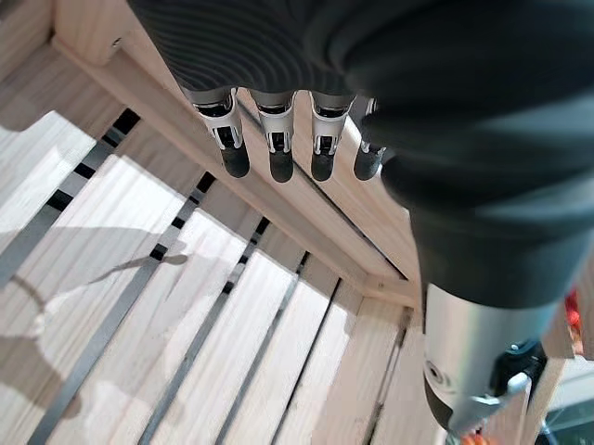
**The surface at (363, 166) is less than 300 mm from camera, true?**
Yep.

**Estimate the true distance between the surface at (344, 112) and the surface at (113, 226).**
Around 205 mm.

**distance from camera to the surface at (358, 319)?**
Around 432 mm.

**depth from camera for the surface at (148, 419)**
Around 257 mm.

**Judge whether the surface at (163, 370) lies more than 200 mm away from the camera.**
Yep.

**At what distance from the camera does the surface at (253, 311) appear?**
Around 322 mm.

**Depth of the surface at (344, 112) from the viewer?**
Around 133 mm.

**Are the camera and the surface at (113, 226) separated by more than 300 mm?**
Nope.

